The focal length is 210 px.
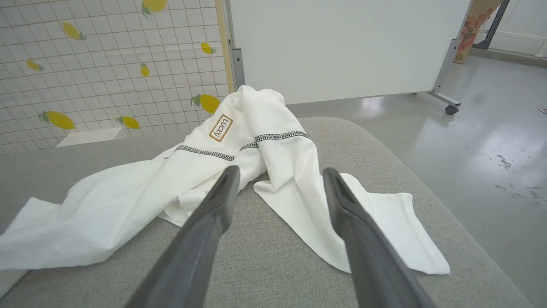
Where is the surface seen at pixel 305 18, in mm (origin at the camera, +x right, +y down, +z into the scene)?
(144, -595, 911)

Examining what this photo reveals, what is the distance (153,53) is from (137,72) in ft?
0.321

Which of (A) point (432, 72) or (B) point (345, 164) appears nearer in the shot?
(B) point (345, 164)

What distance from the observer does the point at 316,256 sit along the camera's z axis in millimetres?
209

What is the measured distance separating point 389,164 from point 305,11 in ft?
2.755

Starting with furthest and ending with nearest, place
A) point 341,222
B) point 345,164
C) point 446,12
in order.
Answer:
1. point 446,12
2. point 345,164
3. point 341,222

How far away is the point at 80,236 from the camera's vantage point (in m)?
0.192

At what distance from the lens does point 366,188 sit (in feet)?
0.954

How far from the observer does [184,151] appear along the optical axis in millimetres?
275

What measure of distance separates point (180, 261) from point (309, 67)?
1109mm

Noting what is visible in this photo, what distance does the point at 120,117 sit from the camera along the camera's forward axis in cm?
84.1

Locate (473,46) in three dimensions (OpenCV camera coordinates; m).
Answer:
(2.183, -1.176, 2.177)

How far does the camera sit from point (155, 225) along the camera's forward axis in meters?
0.231

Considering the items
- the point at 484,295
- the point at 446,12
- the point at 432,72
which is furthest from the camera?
the point at 432,72

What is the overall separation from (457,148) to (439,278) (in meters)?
1.043

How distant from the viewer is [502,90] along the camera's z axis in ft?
4.686

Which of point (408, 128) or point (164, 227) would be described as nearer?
point (164, 227)

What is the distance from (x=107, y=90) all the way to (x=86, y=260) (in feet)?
2.637

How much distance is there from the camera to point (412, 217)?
0.247 meters

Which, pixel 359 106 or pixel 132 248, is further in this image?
pixel 359 106

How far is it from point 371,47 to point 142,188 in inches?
46.30

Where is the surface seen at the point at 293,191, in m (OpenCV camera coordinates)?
(0.026, 0.048, 0.266)

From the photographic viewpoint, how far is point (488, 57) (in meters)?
2.067
